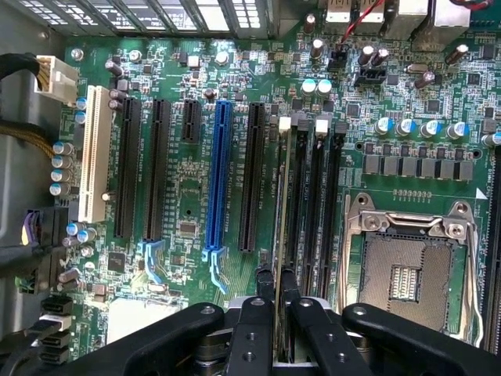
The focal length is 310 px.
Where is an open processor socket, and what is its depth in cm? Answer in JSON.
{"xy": [407, 270], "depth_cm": 18.0}
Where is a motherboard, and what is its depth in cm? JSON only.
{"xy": [188, 196], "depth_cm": 19.8}
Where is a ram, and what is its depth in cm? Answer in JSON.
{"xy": [280, 212], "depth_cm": 18.8}
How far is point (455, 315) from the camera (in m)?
0.177
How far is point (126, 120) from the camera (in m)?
0.191
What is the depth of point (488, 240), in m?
0.175
